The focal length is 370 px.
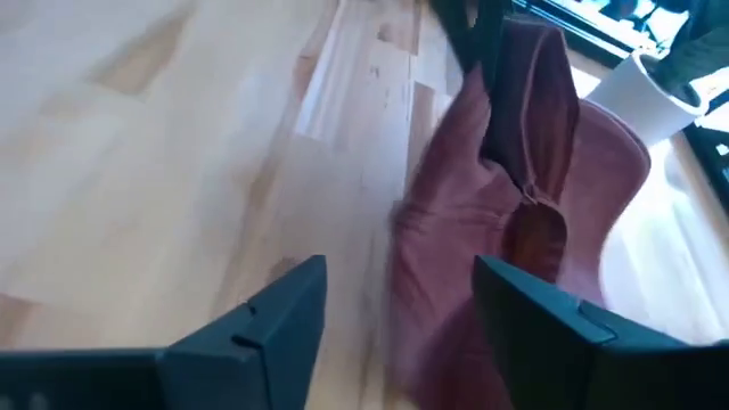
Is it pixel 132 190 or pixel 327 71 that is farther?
pixel 327 71

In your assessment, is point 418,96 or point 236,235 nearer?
point 236,235

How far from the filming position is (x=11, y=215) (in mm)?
173

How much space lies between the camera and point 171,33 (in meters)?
0.270

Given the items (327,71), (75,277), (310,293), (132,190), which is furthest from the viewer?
(327,71)

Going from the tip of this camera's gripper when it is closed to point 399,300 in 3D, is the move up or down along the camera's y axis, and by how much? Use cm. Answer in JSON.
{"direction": "down", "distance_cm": 3.7}

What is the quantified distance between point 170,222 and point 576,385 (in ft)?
0.654

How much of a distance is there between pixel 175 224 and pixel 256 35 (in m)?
0.184

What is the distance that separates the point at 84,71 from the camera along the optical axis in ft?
0.745

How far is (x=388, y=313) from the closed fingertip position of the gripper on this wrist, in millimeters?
116

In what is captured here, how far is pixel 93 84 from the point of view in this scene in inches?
8.82

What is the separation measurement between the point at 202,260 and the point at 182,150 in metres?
0.073

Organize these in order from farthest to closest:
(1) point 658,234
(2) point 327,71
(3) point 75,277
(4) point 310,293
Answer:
1. (1) point 658,234
2. (2) point 327,71
3. (3) point 75,277
4. (4) point 310,293

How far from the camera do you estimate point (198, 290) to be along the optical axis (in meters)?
0.186

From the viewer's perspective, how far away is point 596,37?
554mm

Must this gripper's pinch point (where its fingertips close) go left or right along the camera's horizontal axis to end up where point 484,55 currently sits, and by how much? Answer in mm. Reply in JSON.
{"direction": "right", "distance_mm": 36}

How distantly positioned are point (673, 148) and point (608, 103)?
0.522 feet

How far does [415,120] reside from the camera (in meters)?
0.320

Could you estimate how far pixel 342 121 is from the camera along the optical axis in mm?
287

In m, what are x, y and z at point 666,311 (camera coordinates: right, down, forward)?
(0.248, 0.088, 0.309)

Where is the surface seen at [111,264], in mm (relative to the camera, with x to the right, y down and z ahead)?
(-127, 28, 178)

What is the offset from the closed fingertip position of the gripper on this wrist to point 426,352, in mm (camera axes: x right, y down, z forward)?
(19, 61, 93)

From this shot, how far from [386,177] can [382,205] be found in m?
0.027

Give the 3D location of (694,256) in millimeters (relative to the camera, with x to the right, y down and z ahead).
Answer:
(324, 49, 369)

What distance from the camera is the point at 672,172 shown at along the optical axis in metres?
0.448

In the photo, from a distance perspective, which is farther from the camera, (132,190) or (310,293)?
(132,190)

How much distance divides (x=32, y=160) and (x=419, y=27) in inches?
14.20
